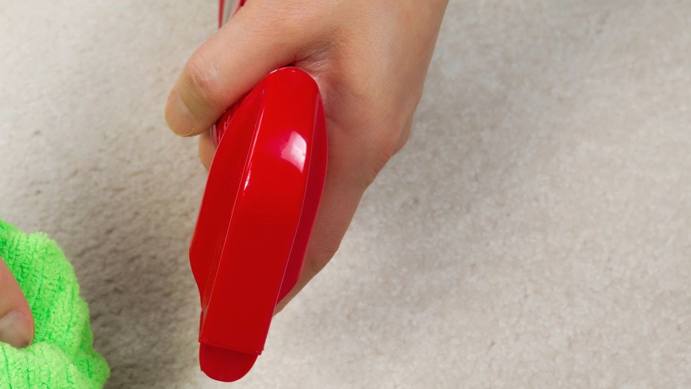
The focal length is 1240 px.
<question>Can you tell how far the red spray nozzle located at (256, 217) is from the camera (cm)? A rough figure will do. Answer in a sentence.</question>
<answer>In camera coordinates, the red spray nozzle located at (256, 217) has a depth of 36 cm.</answer>
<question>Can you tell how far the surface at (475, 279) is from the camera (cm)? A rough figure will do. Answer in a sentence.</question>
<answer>In camera coordinates, the surface at (475, 279) has a depth of 48 cm.</answer>
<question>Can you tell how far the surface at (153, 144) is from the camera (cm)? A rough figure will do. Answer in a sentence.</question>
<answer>In camera coordinates, the surface at (153, 144) has a depth of 52 cm.</answer>
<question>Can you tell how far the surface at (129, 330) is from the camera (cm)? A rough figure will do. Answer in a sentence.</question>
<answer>In camera coordinates, the surface at (129, 330) has a depth of 47 cm.</answer>
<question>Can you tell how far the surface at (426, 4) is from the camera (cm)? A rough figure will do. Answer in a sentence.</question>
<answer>In camera coordinates, the surface at (426, 4) has a depth of 41 cm.</answer>
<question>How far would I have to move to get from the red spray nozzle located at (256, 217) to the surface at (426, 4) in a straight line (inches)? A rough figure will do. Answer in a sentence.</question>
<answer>The straight-line distance between the red spray nozzle located at (256, 217) and the surface at (426, 4) is 4 in.</answer>
